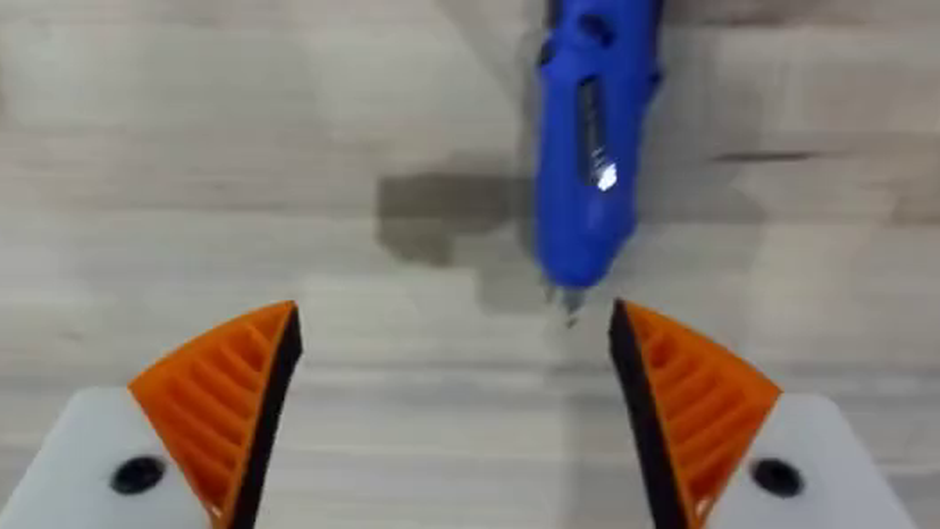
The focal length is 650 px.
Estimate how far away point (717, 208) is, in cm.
33.8
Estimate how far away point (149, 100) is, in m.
0.340
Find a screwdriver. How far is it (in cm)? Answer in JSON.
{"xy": [595, 124], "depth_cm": 29.0}
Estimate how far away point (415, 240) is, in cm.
35.3
